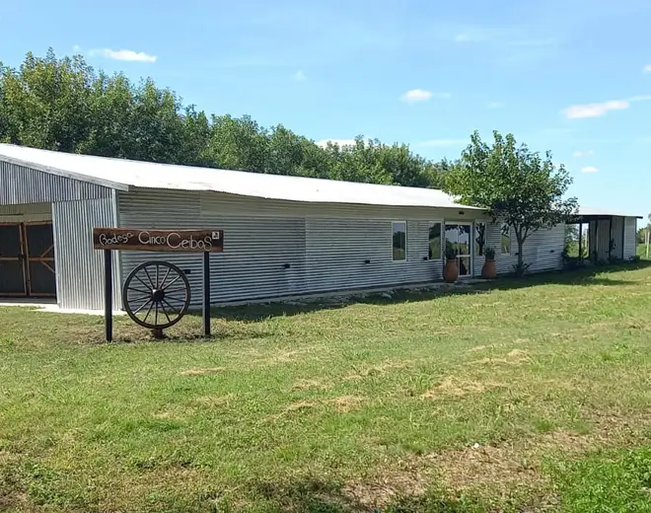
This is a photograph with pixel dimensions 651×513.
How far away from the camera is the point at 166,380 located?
623 cm

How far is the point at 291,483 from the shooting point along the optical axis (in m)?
3.77

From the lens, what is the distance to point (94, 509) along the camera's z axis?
3.43 meters

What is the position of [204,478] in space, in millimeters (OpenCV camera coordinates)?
(-737, 1356, 3820)

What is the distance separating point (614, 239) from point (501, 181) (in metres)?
15.4

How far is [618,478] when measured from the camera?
3840mm

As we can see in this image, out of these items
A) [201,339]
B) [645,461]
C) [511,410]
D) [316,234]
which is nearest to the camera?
[645,461]

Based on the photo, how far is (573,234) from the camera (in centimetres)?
3038

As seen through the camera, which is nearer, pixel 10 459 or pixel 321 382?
pixel 10 459

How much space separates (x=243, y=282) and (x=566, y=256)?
1866 centimetres

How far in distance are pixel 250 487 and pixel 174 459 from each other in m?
0.69

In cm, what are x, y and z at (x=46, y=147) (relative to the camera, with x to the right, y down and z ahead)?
(-1348, -527, 3031)

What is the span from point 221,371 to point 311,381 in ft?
3.59

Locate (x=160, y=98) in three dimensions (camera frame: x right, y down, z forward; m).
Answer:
(-9.92, -9.51, 37.62)

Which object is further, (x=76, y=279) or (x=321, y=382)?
(x=76, y=279)

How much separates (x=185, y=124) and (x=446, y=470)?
38576 mm

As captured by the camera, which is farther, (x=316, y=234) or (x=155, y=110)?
(x=155, y=110)

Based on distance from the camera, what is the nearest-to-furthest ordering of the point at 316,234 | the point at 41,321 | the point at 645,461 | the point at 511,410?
the point at 645,461
the point at 511,410
the point at 41,321
the point at 316,234

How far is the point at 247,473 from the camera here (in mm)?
3896

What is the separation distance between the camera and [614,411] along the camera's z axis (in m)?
5.18

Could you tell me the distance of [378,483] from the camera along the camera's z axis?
3.82 metres

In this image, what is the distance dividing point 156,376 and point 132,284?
580 cm

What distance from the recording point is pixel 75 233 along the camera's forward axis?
41.4 ft
